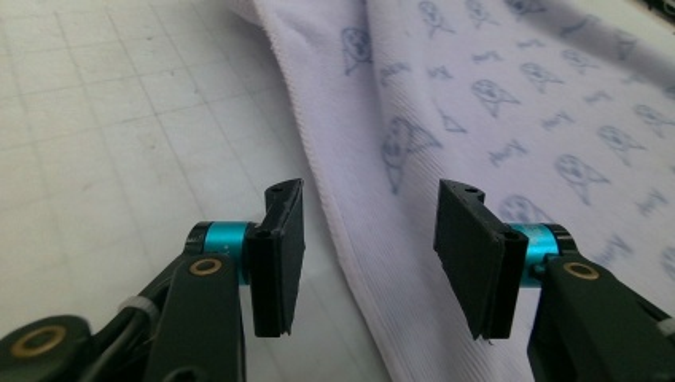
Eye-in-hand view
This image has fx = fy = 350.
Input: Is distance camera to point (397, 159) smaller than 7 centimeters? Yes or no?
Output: no
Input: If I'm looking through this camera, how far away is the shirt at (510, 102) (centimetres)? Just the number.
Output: 18.4
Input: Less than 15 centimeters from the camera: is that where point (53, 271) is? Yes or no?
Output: yes
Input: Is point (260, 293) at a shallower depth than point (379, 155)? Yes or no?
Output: yes
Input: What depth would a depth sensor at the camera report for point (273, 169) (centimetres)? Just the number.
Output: 13.5
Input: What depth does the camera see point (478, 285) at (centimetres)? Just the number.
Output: 7.3
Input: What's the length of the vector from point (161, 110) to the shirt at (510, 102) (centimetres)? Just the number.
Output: 17.0
